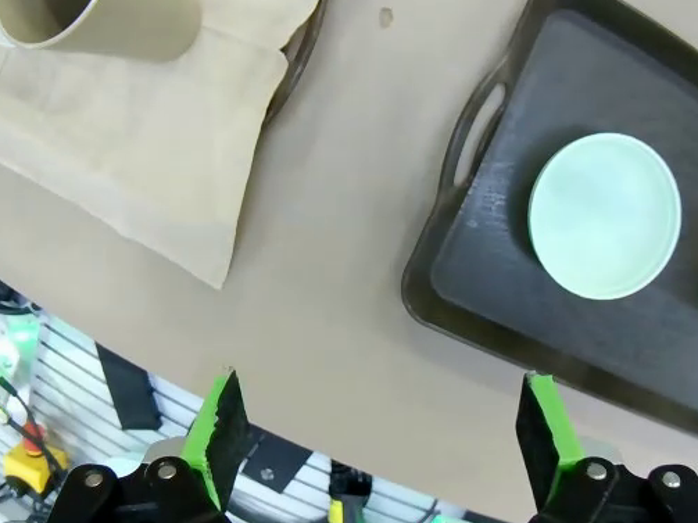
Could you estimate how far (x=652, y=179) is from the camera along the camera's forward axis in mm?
305

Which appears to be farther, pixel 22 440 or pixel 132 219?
pixel 22 440

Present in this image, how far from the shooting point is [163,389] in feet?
1.989

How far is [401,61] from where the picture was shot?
0.354 m

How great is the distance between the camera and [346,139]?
37.1 cm

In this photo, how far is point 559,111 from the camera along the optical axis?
346 millimetres

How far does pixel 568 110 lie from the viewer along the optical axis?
34.5 cm

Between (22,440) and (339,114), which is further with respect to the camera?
(22,440)

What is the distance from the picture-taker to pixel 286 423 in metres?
0.429

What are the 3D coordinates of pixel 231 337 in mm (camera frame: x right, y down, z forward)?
(-100, 65, 416)

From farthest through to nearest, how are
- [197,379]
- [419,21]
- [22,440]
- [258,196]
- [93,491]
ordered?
[22,440]
[197,379]
[258,196]
[419,21]
[93,491]

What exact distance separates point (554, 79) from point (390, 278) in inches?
7.85

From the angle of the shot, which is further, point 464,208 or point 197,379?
point 197,379

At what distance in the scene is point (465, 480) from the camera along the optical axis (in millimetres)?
425

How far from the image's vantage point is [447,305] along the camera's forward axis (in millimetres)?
382

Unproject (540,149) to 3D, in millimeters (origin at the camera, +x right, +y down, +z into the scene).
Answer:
(144, -84, 354)

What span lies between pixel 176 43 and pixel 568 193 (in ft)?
0.974

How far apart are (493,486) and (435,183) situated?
0.925 feet

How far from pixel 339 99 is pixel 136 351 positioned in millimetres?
285

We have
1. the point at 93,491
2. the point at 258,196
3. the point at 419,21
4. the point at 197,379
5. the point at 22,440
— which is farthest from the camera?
the point at 22,440

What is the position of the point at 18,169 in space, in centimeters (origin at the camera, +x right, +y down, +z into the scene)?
(-31.7, -8.5, 40.6)

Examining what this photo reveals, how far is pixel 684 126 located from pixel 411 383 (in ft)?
1.028

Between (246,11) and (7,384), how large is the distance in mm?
589
